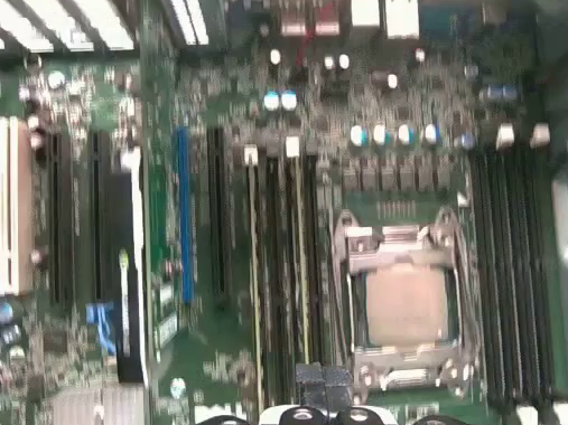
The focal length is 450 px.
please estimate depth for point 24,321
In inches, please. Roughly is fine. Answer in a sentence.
In this image, the depth of point 24,321 is roughly 9 in.
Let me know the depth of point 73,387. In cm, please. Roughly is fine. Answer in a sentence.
In camera coordinates, point 73,387 has a depth of 23 cm.
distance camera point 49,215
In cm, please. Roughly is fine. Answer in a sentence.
From the lens, point 49,215 is about 23 cm away.
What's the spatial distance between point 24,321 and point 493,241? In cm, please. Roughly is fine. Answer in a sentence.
The 3D distance between point 24,321 and point 493,241 comes to 25 cm.
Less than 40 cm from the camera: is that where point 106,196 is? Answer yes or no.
yes
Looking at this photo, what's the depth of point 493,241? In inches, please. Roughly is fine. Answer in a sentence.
Point 493,241 has a depth from the camera of 10 in.
